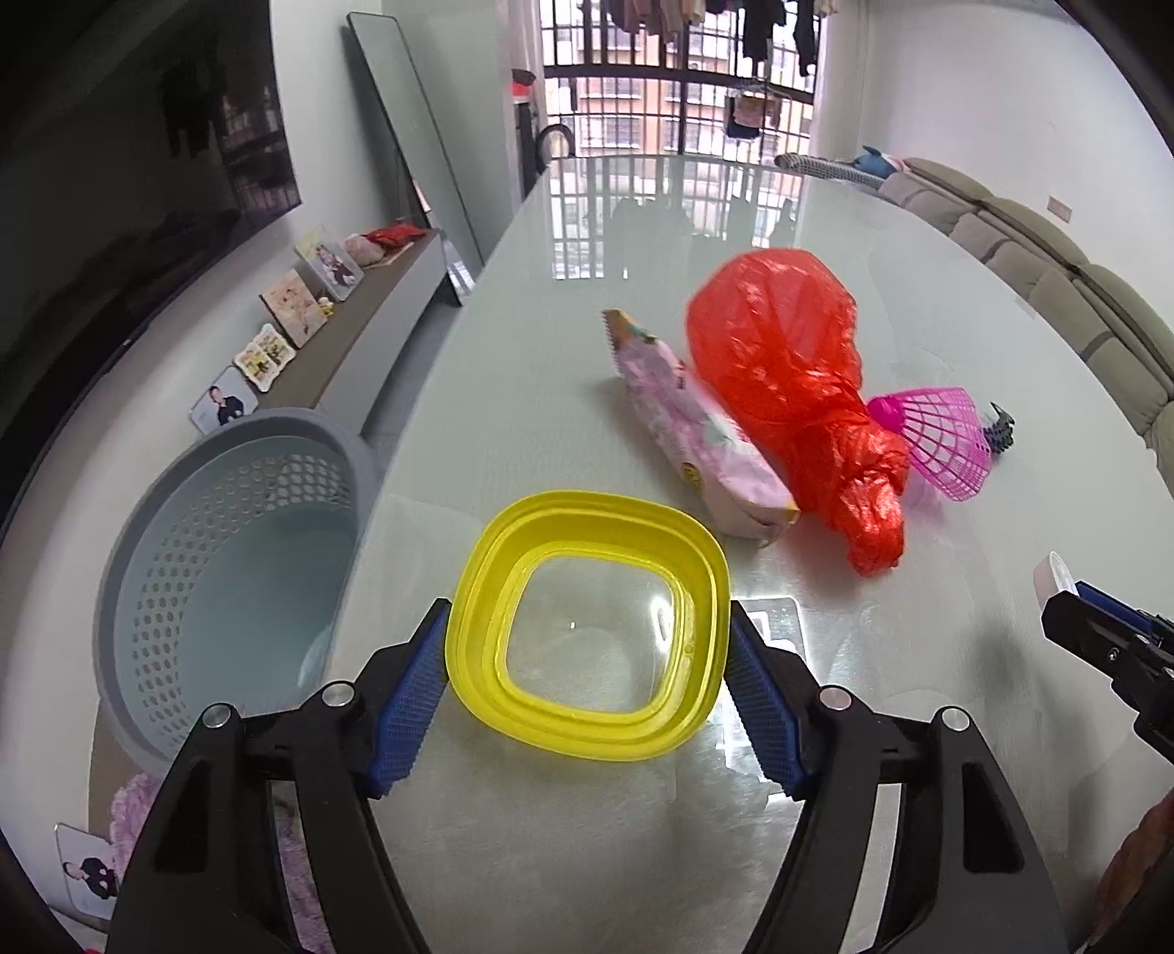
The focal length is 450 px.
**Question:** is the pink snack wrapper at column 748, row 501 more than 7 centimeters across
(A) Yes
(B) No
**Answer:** (B) No

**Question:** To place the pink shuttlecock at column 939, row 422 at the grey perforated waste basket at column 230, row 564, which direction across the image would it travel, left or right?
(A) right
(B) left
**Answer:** (B) left

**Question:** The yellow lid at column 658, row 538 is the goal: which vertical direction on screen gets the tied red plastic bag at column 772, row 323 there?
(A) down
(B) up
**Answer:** (A) down

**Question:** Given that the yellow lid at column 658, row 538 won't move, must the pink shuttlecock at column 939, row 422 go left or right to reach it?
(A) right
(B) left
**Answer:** (B) left

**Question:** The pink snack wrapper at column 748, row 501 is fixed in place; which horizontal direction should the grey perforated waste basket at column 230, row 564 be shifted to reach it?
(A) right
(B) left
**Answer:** (A) right

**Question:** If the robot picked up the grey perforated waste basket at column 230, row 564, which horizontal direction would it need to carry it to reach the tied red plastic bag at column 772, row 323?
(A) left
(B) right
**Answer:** (B) right

